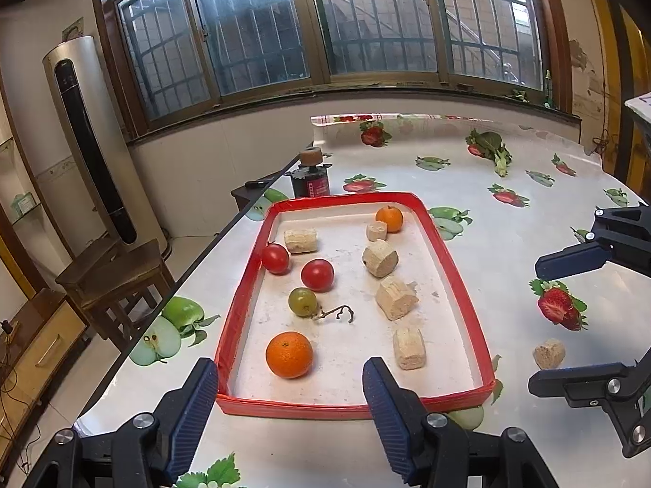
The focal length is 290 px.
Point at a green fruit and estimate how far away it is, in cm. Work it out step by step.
Location: (303, 301)
Endpoints: (287, 302), (318, 302)
Apparent span = 318 - 287 = 31 px
Real span: about 2.7 cm
Distance = focal length * real span / apparent span = 290 * 2.7 / 31 = 25.3 cm
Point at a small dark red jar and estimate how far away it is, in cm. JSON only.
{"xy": [312, 179], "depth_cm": 41.1}
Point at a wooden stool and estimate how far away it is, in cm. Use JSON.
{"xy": [116, 281], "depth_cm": 99.4}
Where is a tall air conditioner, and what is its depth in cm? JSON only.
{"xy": [87, 139], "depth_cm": 125.5}
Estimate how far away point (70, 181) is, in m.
1.495
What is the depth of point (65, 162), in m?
1.432
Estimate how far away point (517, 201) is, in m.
0.363
